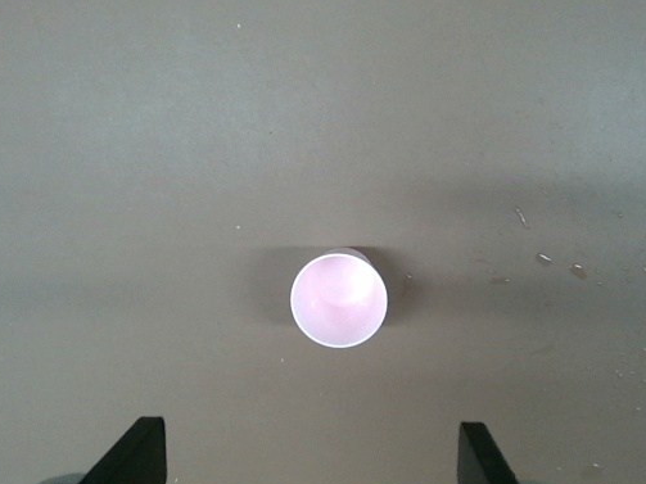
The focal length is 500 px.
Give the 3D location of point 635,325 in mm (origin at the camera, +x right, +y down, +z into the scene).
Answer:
(297, 79, 456)

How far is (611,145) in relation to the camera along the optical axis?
1.408 feet

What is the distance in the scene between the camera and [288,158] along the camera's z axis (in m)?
0.456

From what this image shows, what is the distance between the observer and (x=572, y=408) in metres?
0.476

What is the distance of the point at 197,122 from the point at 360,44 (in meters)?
0.160

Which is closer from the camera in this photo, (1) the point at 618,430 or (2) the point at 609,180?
(2) the point at 609,180

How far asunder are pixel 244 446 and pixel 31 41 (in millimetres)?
433

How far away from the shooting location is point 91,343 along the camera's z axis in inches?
19.93

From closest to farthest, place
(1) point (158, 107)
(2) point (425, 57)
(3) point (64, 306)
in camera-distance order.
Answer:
1. (2) point (425, 57)
2. (1) point (158, 107)
3. (3) point (64, 306)

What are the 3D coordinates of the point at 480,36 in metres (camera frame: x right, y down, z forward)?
(0.135, -0.175, 0.423)

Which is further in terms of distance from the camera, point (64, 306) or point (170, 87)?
point (64, 306)

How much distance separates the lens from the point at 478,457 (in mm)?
123

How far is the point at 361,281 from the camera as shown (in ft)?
1.521

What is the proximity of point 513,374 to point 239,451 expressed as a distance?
0.291 m

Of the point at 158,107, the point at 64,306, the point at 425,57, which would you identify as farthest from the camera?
the point at 64,306

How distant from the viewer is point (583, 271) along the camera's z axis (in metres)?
0.451

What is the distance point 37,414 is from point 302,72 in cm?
44.2

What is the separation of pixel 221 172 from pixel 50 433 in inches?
13.29

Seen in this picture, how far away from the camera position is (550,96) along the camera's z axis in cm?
42.7

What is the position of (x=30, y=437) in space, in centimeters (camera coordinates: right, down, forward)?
(-31.2, 20.8, 53.3)

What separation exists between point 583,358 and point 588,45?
0.286 meters

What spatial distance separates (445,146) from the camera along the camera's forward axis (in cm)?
44.2

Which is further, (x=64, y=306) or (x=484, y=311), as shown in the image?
(x=64, y=306)
